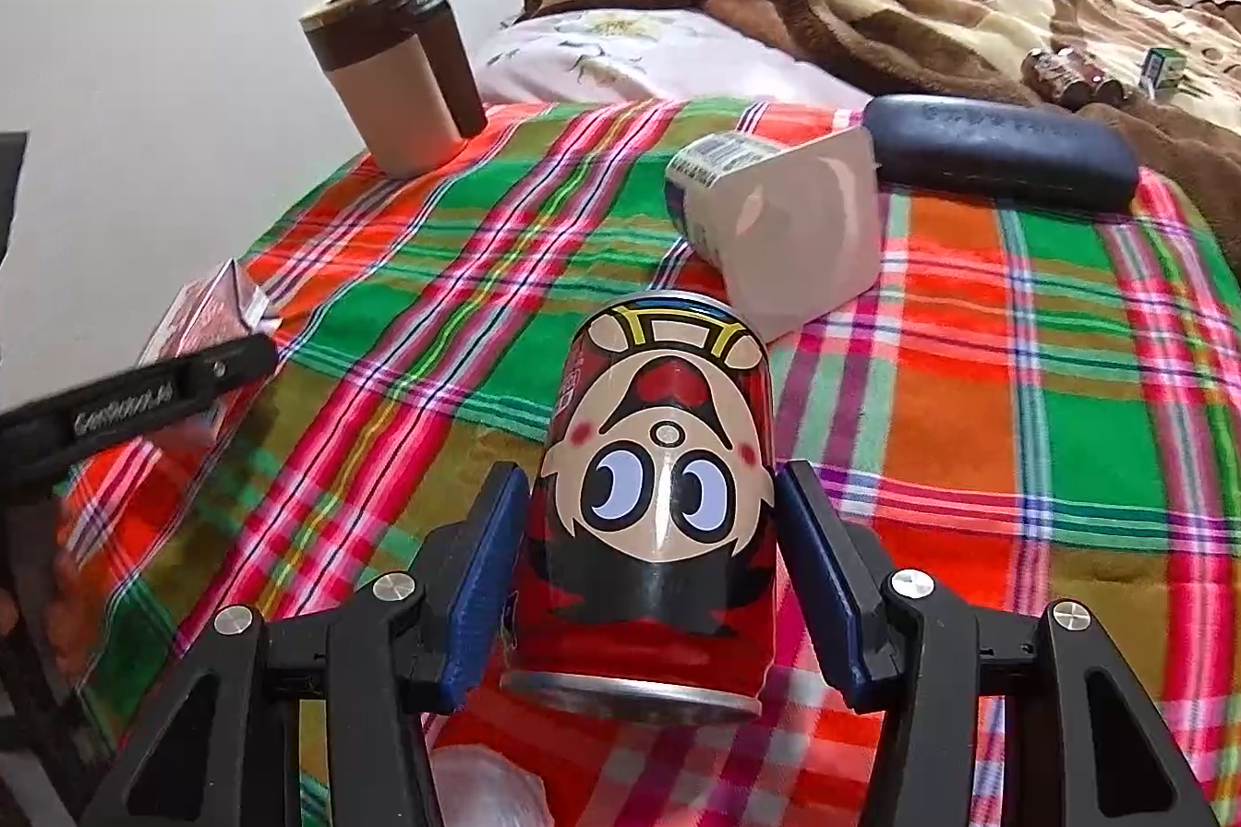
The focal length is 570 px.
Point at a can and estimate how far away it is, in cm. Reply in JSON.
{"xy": [658, 498], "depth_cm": 9.1}
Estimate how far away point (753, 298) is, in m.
0.175
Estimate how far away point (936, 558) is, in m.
0.121
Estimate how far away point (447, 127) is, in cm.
33.9
